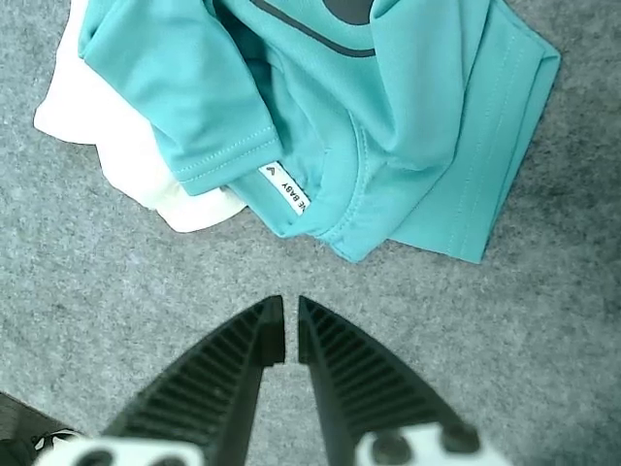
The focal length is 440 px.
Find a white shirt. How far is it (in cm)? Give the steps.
Location: (68, 116)
Edges: (56, 58), (191, 231)
Size in the image = sqrt((191 - 56)^2 + (231 - 58)^2) = 219 px
Real size: about 13.2 cm
Distance = focal length * real size / size in the image = 440 * 13.2 / 219 = 26.5 cm
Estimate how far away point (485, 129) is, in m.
0.22
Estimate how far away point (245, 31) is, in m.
0.21
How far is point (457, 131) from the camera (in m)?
0.22
